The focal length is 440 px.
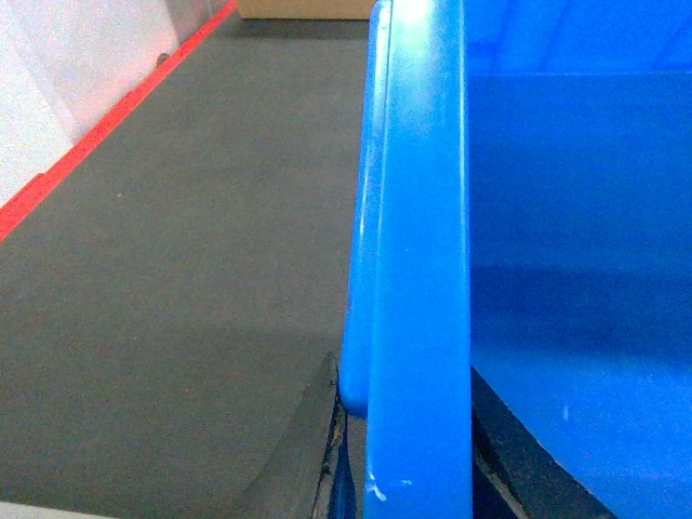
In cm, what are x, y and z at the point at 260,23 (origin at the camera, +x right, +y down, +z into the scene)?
(-22.4, -57.5, 101.3)

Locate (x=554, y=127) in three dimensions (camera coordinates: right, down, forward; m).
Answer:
(0.118, -0.086, 0.261)

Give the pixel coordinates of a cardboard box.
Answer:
(303,8)

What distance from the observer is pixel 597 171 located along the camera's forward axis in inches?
10.05

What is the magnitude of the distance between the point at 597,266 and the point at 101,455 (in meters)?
0.381

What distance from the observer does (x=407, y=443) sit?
61 mm

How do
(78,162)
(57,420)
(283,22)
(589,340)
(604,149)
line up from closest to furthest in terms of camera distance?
(589,340), (604,149), (57,420), (78,162), (283,22)

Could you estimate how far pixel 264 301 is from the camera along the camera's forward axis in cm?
44.1

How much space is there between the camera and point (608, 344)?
227 millimetres

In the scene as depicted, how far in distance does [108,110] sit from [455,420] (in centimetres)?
90.1

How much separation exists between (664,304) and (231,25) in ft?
3.533

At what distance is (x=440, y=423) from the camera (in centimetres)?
6.2

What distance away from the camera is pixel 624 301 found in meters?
0.236

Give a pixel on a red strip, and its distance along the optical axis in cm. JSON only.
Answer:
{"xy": [111, 115], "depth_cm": 76.9}

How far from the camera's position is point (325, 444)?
7.4 centimetres

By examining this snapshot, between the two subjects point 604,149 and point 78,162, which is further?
point 78,162

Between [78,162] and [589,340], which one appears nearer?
[589,340]

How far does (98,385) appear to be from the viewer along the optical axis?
15.26 inches

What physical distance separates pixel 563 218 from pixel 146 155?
2.006 ft
